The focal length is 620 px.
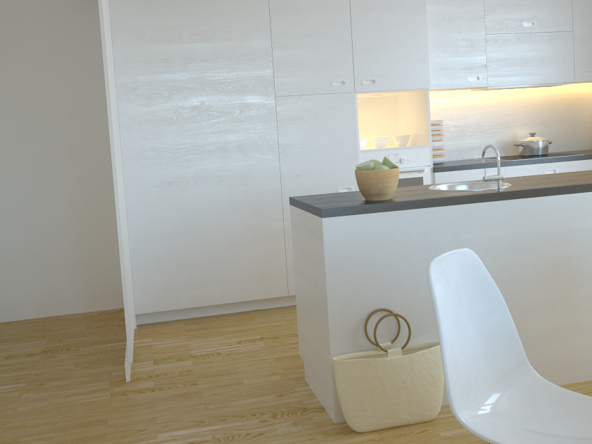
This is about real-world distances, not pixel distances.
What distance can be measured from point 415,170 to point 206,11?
1931 millimetres

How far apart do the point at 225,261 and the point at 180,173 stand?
0.70 meters

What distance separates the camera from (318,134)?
4.46 metres

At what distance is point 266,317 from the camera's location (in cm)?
440

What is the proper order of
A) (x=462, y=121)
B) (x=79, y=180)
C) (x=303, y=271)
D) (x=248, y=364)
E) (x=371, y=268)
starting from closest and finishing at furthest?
1. (x=371, y=268)
2. (x=303, y=271)
3. (x=248, y=364)
4. (x=79, y=180)
5. (x=462, y=121)

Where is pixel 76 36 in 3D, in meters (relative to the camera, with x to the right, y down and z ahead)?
(-1.67, -1.40, 4.53)

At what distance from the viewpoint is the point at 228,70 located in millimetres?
4242

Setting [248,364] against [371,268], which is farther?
[248,364]

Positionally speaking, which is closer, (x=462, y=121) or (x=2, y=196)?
(x=2, y=196)

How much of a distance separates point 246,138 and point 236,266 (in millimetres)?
923

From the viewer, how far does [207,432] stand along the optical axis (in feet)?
9.08

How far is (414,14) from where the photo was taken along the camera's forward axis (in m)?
4.52

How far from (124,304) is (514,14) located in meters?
3.79

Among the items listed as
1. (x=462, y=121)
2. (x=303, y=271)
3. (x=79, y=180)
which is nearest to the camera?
(x=303, y=271)

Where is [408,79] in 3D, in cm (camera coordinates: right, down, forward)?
(84, -106, 458)

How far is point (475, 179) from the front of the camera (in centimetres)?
481

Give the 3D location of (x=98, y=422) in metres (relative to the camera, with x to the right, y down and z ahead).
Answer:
(-0.92, 0.93, 2.92)

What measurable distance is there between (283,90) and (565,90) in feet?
9.24

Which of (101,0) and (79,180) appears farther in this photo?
(79,180)

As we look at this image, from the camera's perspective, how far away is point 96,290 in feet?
15.8

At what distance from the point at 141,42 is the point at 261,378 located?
2.35m

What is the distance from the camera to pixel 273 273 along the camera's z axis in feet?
14.8

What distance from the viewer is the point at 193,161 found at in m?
4.27
